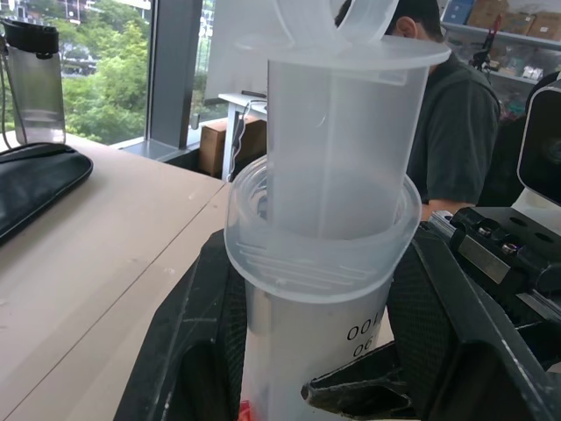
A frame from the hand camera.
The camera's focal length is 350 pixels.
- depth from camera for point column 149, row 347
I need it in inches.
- Around 2.4 in.
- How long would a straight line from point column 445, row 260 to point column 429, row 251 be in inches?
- Around 0.2 in.
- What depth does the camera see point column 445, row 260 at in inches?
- Around 2.9 in.
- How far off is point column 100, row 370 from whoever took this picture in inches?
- Around 10.0 in.
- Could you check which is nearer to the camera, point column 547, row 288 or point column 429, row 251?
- Point column 429, row 251.
